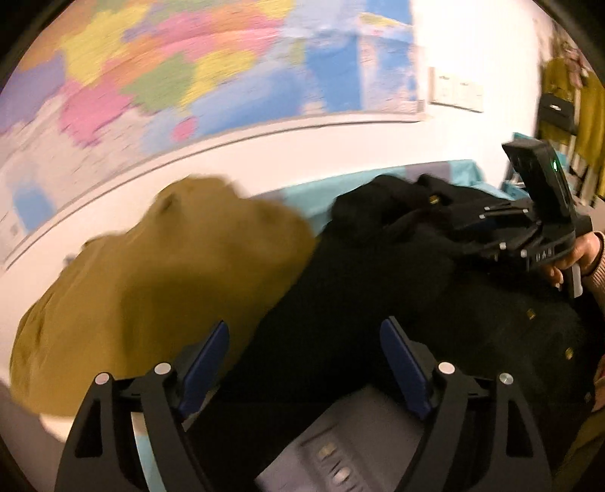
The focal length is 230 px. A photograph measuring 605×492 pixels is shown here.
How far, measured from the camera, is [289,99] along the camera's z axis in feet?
0.797

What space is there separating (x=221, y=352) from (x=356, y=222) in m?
0.199

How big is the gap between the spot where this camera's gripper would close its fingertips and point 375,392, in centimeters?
9.5

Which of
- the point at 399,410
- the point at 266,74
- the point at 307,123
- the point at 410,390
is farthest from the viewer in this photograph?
the point at 307,123

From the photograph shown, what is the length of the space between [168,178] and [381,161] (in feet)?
1.150

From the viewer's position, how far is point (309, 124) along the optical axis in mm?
279

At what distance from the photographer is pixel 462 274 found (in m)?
0.202

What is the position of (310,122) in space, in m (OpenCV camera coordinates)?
(0.007, -0.181, 0.276)

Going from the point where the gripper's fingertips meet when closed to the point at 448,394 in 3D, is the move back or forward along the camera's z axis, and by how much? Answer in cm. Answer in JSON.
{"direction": "back", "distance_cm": 7.7}

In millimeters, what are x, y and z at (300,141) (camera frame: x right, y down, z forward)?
(-6, -161, 297)

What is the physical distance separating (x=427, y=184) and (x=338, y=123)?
0.588 ft

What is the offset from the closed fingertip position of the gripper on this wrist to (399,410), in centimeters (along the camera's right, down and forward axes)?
(7.5, 8.6, 1.1)

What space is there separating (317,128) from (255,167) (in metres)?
0.105

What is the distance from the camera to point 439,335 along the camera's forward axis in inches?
6.38

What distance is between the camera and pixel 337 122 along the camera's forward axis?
0.294m

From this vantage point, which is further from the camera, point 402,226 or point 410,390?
point 402,226

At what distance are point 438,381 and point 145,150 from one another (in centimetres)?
33.0

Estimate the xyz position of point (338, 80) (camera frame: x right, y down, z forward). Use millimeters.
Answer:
(46, -237, 243)

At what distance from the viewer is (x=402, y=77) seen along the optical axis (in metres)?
0.290

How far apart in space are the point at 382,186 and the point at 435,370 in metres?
0.278

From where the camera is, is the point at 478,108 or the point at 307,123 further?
the point at 478,108

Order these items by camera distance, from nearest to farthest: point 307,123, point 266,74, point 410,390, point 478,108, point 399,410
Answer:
point 410,390
point 399,410
point 266,74
point 307,123
point 478,108

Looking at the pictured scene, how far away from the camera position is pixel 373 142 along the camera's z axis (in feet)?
1.165

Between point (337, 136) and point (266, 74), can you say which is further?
point (337, 136)

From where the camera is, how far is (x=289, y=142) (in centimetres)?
29.1

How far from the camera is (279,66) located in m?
0.208

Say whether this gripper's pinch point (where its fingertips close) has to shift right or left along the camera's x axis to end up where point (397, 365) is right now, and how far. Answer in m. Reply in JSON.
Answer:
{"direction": "right", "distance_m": 0.039}
